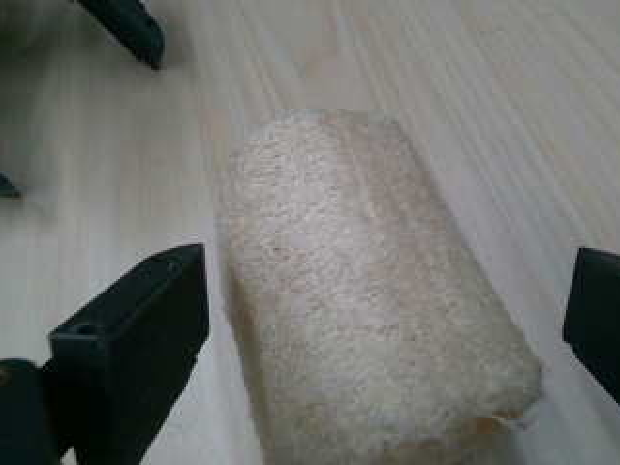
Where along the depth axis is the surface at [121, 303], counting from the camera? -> About 7 cm.
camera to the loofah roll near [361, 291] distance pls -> About 8 cm.
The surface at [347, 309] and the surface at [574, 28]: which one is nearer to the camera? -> The surface at [347, 309].
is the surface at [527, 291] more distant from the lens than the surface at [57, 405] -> Yes.
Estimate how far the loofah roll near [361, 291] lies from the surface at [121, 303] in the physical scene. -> About 4 cm.
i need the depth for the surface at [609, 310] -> About 7 cm.
